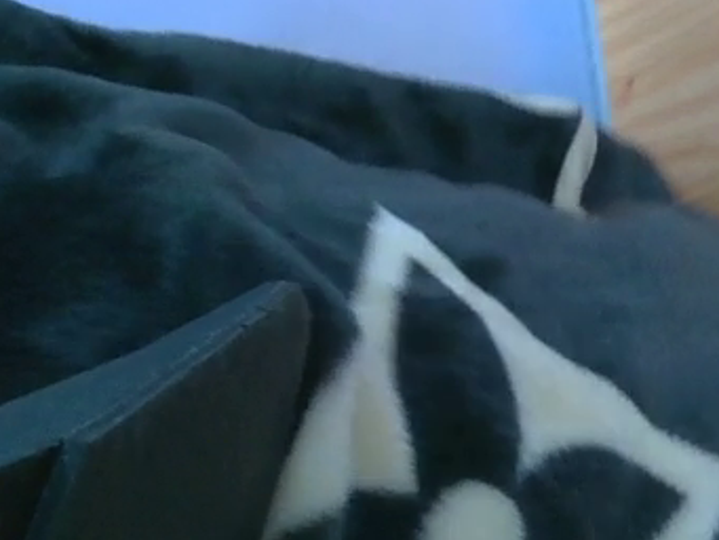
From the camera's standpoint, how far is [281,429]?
0.145 meters

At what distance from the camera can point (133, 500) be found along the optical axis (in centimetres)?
10.2

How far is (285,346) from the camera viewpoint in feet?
0.486

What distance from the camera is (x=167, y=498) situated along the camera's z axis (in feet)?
0.358

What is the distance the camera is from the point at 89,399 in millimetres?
111

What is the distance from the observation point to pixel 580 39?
54.3 cm

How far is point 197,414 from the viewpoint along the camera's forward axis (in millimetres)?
116
